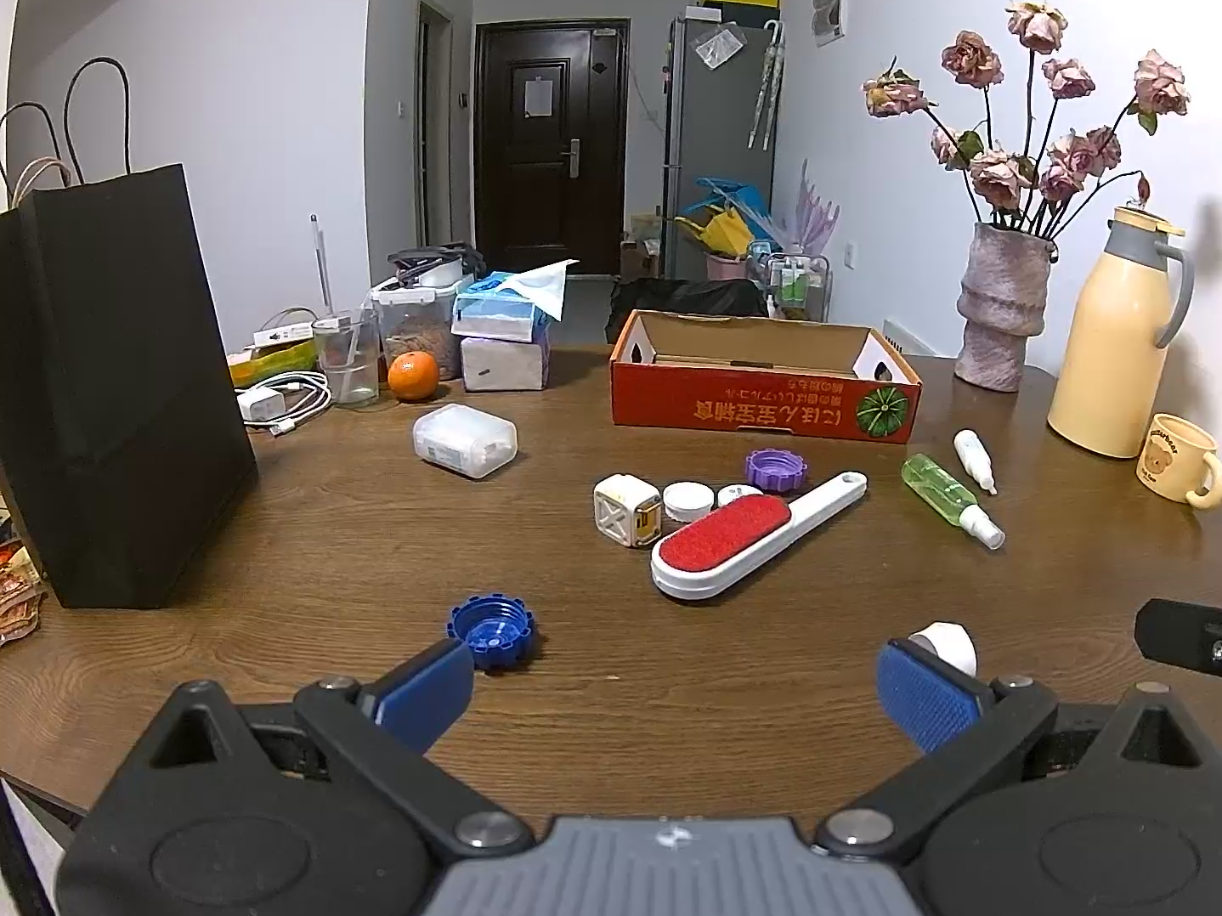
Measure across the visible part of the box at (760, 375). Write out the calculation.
Actual span ≈ 32.6 cm
Edge pixels: (610, 366), (920, 386)
Span in pixels = sqrt((920 - 610)^2 + (386 - 366)^2) = 311 px
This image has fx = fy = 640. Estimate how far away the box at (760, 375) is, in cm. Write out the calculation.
Distance from the camera = focal length * actual span / span in pixels = 640 * 32.6 / 311 = 67.1 cm
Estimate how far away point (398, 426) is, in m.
0.655
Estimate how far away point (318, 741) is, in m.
0.077
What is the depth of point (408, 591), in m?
0.424
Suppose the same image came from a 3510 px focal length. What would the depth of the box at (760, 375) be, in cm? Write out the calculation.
Distance from the camera = focal length * actual span / span in pixels = 3510 * 32.6 / 311 = 367.9 cm
